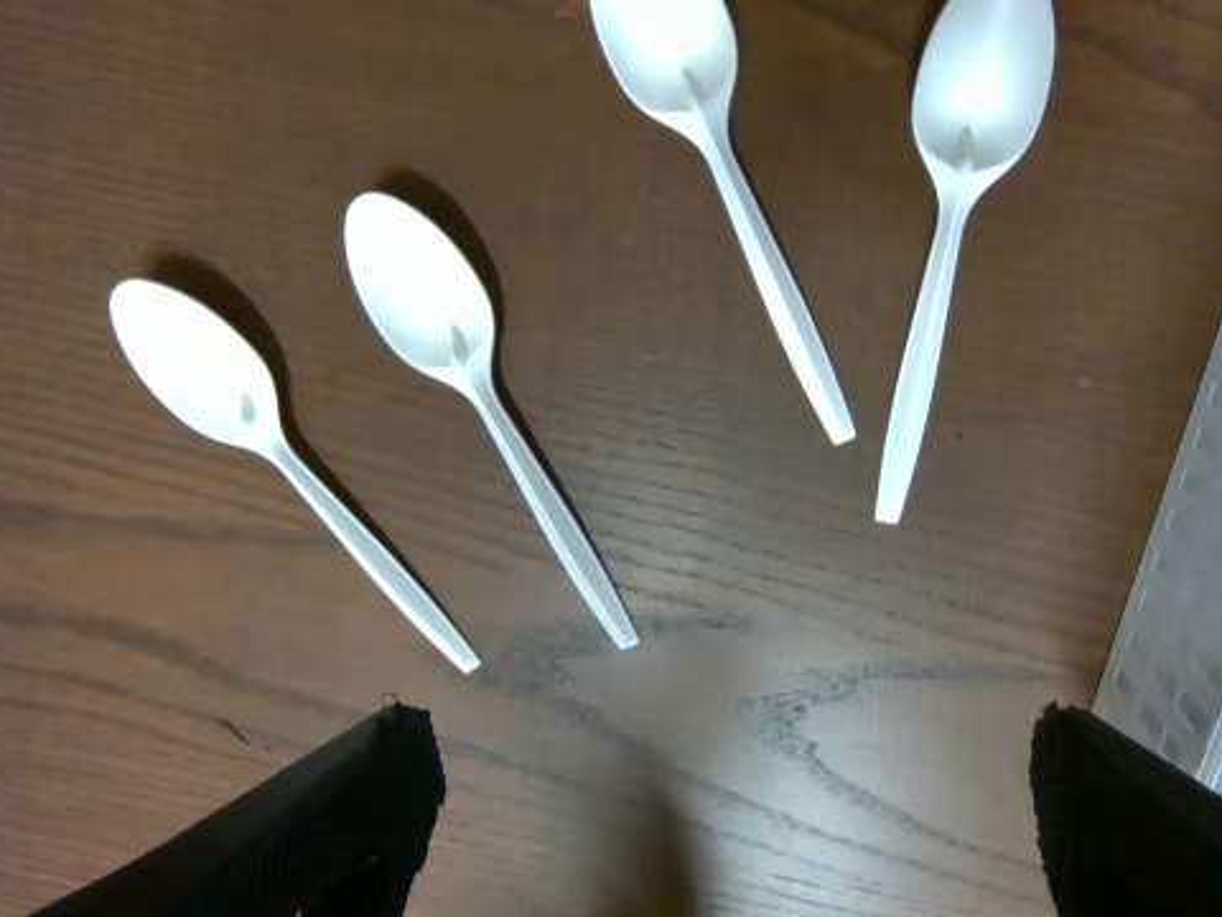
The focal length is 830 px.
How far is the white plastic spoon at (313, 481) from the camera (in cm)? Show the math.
Physical size ≈ 14.6 cm
Edges: (118, 286), (442, 610)
Size in the image = sqrt((442 - 118)^2 + (610 - 286)^2) = 458 px
Distance from the camera = focal length * physical size / size in the image = 830 * 14.6 / 458 = 26.5 cm
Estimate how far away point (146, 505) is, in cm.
29.2
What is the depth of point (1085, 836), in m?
0.082
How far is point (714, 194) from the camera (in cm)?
25.6
